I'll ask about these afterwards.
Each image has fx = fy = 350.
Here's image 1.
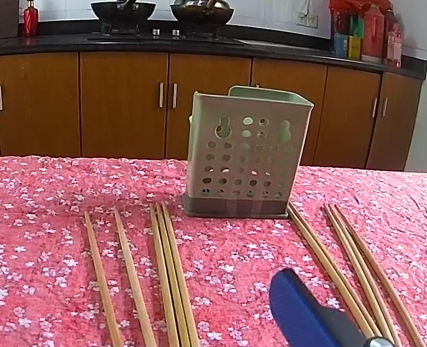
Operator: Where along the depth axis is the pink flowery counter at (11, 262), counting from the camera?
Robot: 27.7cm
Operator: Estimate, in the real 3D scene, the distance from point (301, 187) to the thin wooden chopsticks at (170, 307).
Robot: 32.0cm
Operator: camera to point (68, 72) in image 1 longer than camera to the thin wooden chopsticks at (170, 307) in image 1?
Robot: yep
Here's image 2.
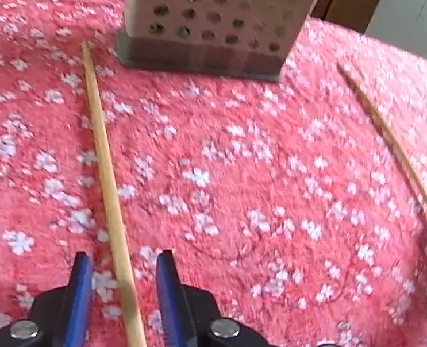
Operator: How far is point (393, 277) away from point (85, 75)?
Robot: 22.4cm
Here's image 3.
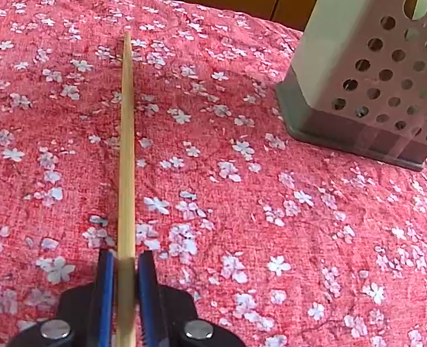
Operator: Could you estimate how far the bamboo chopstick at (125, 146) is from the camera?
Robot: 15.6cm
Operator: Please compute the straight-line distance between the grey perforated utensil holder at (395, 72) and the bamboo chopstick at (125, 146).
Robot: 15.3cm
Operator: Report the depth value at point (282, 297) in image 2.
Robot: 15.2cm
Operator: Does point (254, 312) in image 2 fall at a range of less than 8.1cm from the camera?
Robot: nope
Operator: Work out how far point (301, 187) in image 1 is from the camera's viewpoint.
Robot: 52.2cm
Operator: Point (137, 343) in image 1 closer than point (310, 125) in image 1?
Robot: yep
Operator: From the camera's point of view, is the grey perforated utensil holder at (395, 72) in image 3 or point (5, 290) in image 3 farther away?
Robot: the grey perforated utensil holder at (395, 72) in image 3
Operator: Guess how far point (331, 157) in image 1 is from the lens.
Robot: 183.3cm
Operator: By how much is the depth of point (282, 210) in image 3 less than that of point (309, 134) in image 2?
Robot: 7.4cm
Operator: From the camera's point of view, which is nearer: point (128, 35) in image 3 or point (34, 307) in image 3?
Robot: point (34, 307) in image 3
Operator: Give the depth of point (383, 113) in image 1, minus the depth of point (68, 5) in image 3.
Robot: 157.9cm
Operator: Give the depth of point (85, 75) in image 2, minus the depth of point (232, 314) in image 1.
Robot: -6.7cm
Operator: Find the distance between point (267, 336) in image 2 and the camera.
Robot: 13.7cm
